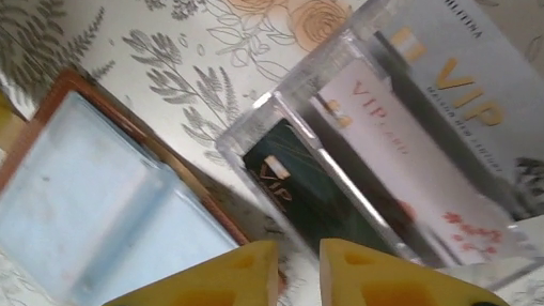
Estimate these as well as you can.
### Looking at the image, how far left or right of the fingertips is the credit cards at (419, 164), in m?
0.043 to the right

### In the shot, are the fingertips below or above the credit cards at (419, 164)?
below

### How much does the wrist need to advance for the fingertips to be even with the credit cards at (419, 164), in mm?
52

